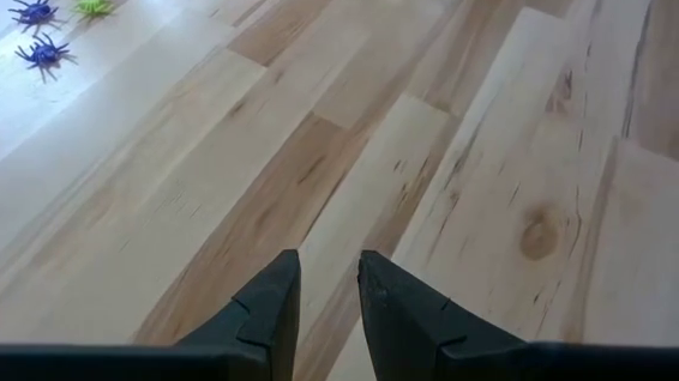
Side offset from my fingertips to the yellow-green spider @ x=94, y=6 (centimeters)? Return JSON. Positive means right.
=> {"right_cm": -16.8}
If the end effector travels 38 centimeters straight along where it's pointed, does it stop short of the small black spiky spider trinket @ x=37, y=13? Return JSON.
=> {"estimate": false}
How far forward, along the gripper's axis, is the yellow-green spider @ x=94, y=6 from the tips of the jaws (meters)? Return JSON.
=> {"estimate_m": 0.234}
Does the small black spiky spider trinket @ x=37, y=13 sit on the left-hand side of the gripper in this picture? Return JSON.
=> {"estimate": true}
